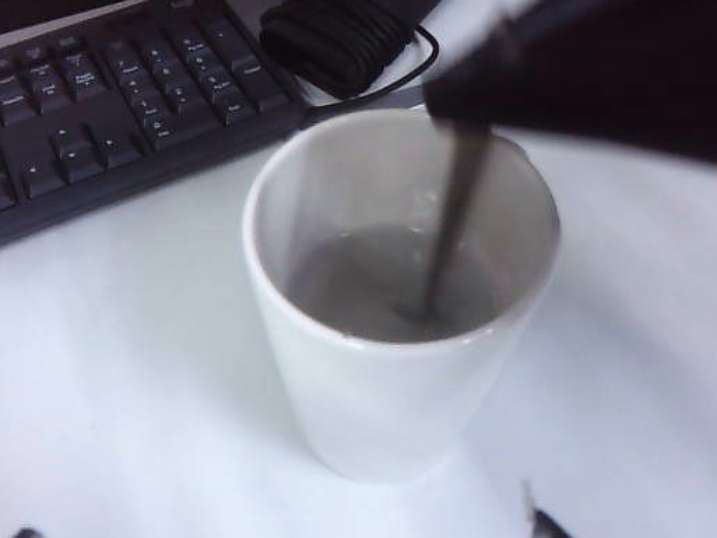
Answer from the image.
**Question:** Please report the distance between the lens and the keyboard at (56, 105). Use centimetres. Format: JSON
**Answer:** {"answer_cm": 33.7}

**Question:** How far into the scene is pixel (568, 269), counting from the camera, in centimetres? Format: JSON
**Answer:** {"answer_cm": 31.0}

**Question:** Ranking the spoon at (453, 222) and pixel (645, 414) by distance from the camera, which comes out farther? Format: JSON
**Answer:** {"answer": "pixel (645, 414)"}

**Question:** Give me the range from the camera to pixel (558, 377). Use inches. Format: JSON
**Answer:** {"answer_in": 10.9}

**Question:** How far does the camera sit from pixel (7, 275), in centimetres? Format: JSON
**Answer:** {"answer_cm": 30.4}

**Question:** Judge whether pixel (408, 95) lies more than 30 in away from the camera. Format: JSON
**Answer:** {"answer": false}

